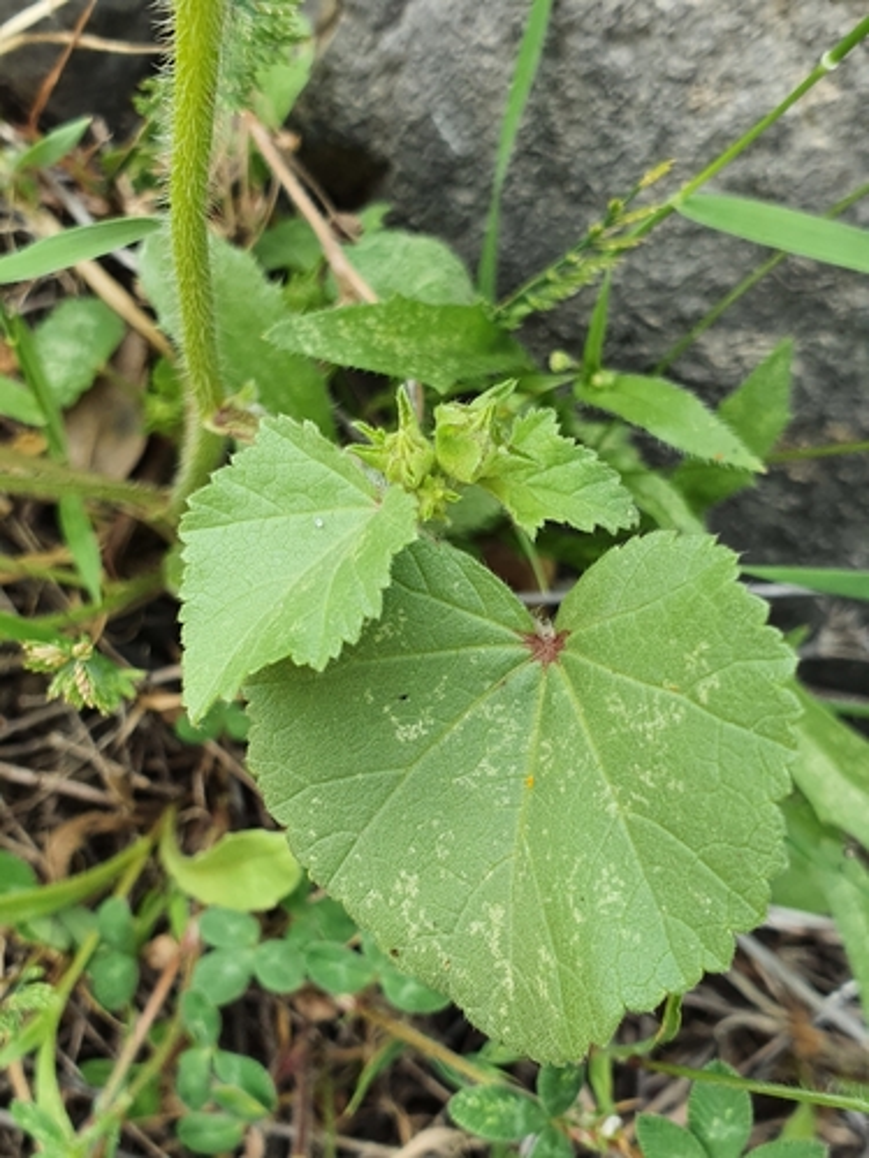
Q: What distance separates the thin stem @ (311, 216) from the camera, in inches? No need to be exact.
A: 12 in
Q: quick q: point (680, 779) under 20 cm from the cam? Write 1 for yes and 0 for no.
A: 0
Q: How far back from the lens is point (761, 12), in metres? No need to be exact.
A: 0.29 m
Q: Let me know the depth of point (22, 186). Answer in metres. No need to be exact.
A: 0.32 m
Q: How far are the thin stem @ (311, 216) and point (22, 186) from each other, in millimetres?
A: 56 mm
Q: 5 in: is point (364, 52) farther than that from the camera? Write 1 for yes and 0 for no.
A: 1
